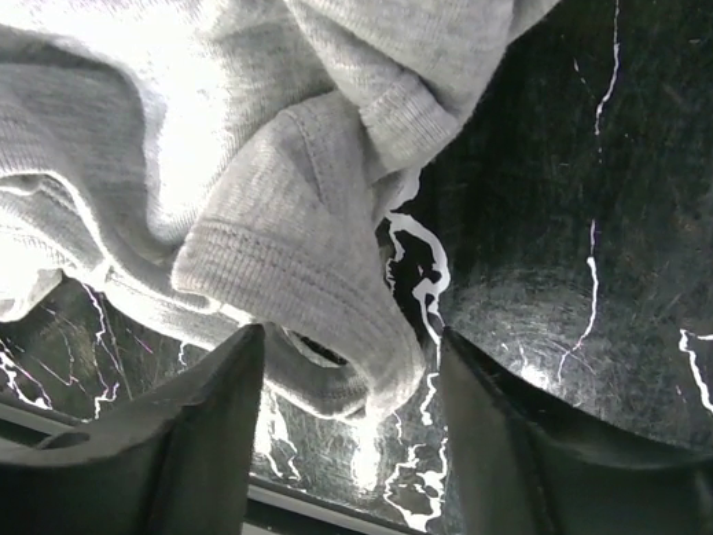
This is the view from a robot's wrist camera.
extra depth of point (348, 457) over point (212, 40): 11.4 cm
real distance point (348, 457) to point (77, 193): 14.8 cm
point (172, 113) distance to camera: 11.9 cm
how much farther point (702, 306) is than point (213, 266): 3.2 cm
